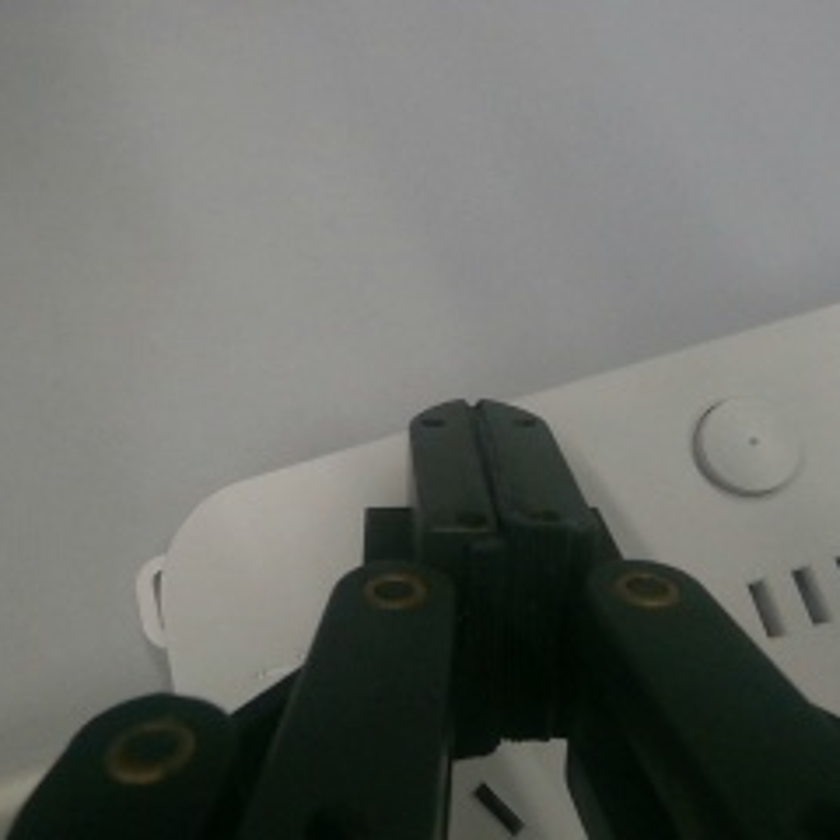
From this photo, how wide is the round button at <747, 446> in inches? Somewhere near 0.6in.
